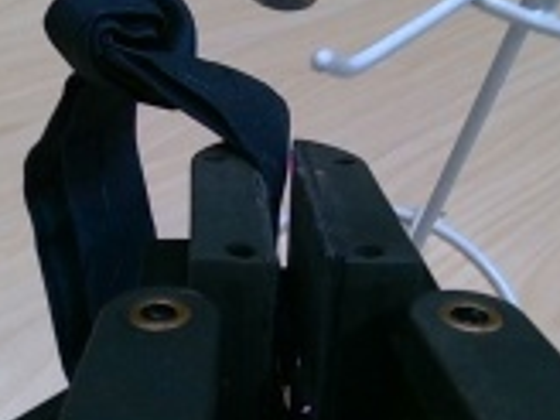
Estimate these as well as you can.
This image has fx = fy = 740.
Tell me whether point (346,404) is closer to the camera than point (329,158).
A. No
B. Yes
B
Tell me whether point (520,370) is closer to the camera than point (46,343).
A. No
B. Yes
B
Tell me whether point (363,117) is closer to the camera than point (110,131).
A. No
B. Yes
A
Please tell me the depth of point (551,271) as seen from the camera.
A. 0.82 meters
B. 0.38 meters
B
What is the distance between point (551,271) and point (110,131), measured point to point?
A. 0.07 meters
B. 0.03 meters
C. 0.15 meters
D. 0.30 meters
D
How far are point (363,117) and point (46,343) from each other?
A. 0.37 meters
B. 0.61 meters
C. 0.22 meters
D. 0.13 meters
C
